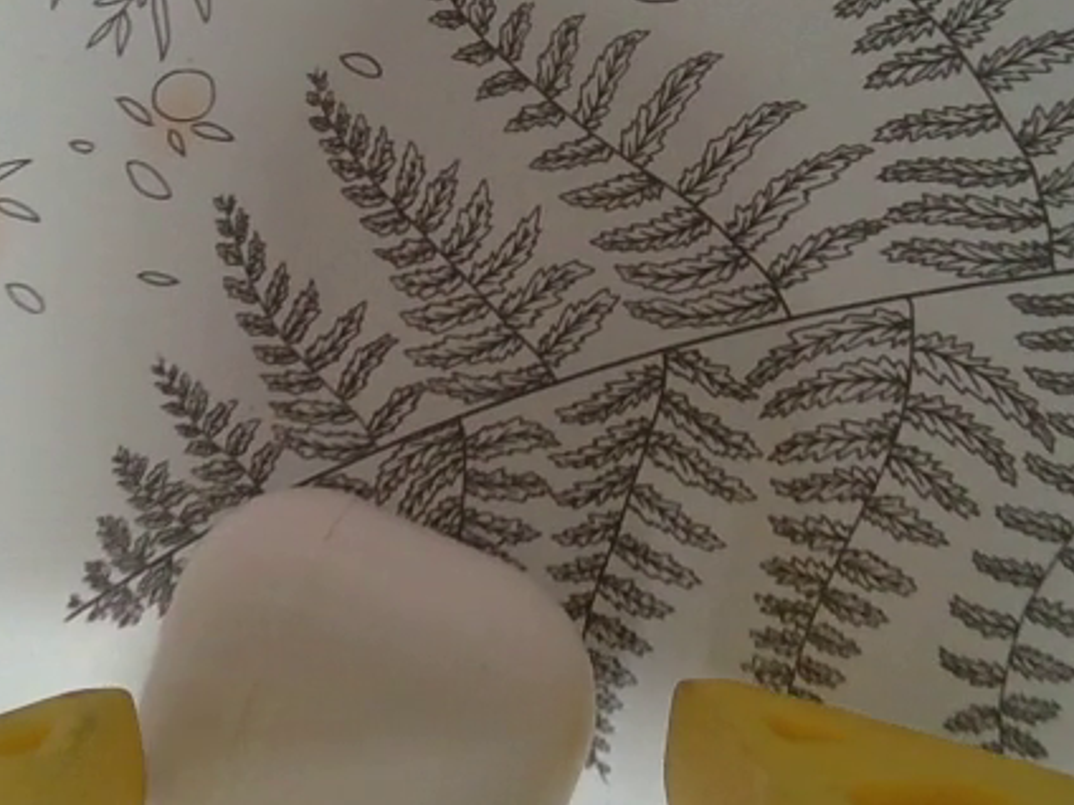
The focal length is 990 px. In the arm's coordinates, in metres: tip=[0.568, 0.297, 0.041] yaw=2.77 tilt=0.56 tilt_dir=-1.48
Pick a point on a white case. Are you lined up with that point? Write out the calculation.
White case: pixel (363, 631)
Spot straight below the gripper: (411, 723)
Error right in the picture ≈ -0.005 m
Error up in the picture ≈ 0.009 m
Picture right, in the arm's axes = (cos(yaw), sin(yaw)) = (cos(2.77), sin(2.77)) = (-0.932, 0.363)
Picture up, in the arm's axes = (-sin(yaw), cos(yaw)) = (-0.363, -0.932)
Move = error right * picture right + error up * picture up = -0.005 * (-0.932, 0.363) + 0.009 * (-0.363, -0.932) = (0.001, -0.010) m
Target = tip + move = (0.568, 0.297) + (0.001, -0.010) = (0.569, 0.287) m
Distance to move = sqrt(0.001^2 + (-0.010)^2) = 0.010 m
Lined up (within 0.02 m)? 0.010 < 0.02, so yes
